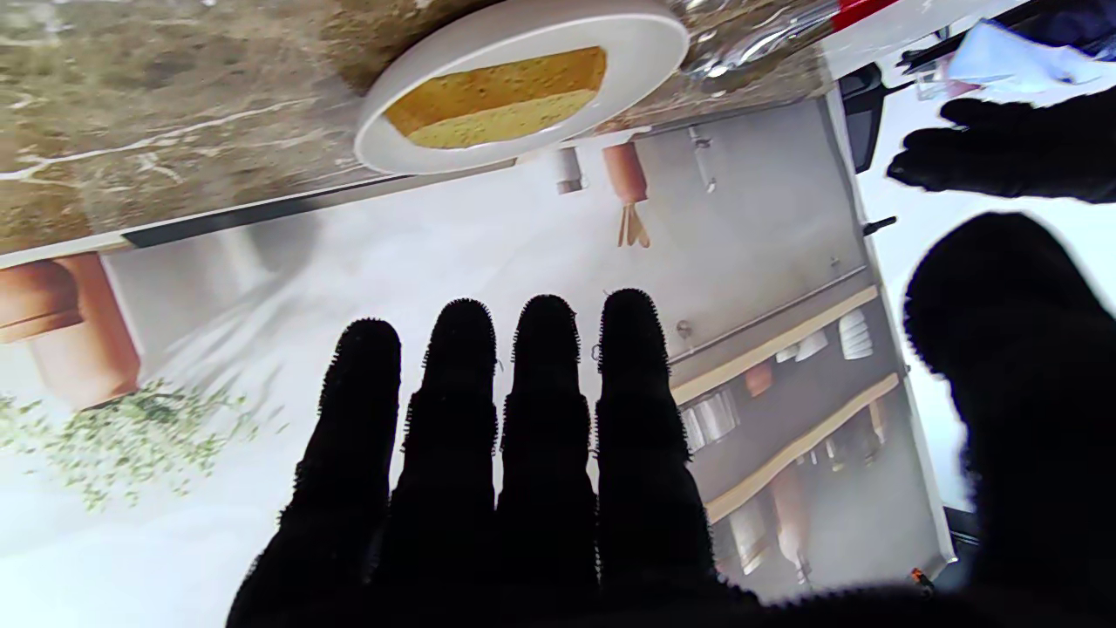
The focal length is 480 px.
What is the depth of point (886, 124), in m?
1.692
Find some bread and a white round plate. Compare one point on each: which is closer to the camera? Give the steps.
Bread: pixel (493, 103), depth ≈ 34.6 cm
White round plate: pixel (520, 29), depth ≈ 24.7 cm
Compare the depths: 24.7 < 34.6
Closer to the camera: white round plate
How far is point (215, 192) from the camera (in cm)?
43.9
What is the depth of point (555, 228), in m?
0.760
